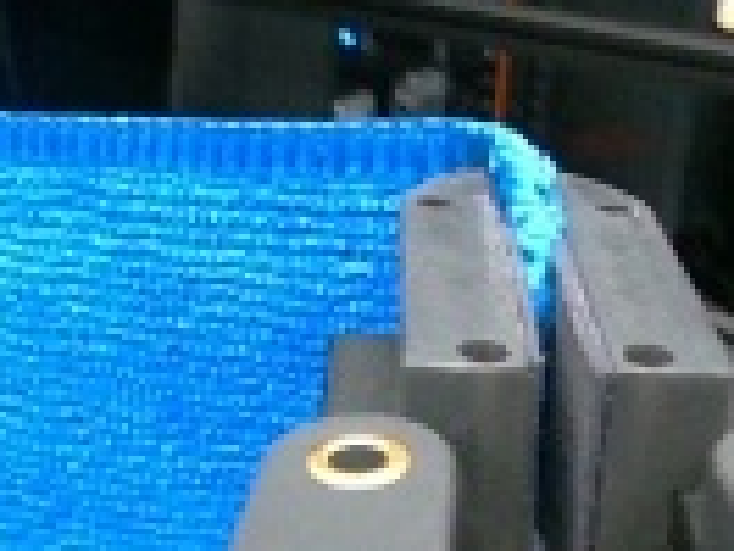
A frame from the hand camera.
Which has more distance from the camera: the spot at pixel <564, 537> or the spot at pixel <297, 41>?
The spot at pixel <297, 41> is further.
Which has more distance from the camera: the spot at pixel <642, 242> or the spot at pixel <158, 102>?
The spot at pixel <158, 102> is further.
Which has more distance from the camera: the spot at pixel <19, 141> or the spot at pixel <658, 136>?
The spot at pixel <658, 136> is further.
